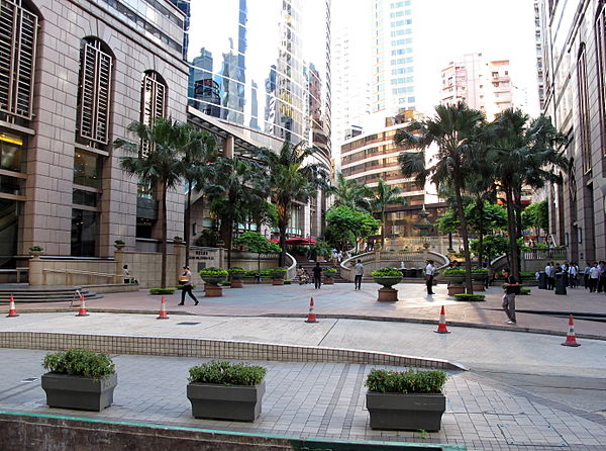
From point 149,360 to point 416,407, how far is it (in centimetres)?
601

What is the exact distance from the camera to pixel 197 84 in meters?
54.5

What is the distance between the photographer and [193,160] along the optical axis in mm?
27797

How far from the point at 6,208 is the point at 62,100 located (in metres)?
7.55

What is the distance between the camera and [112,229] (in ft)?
108

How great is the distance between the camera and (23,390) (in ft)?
22.7

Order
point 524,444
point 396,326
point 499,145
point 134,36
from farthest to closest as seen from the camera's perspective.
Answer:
1. point 134,36
2. point 499,145
3. point 396,326
4. point 524,444

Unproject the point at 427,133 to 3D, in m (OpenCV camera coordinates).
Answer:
(5.84, -4.28, 21.91)

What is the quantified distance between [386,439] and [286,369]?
371 cm

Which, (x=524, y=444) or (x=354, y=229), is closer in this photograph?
(x=524, y=444)

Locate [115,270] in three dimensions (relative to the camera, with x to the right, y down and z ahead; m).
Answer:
(-11.94, 2.87, 29.84)

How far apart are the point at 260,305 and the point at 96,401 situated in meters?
12.8

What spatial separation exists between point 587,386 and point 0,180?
98.1 ft

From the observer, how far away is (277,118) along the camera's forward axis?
63812mm

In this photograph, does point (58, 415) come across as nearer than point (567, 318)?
Yes

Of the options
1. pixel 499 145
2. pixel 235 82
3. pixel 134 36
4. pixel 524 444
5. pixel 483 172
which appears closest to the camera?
pixel 524 444

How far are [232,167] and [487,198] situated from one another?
62.5 ft

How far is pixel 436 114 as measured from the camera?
2270cm

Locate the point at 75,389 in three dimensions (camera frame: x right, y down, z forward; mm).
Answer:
(-2759, 1988, 5672)

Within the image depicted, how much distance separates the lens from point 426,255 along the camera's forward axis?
43844mm

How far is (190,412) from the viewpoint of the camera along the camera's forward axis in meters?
5.82

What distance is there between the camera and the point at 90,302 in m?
20.6
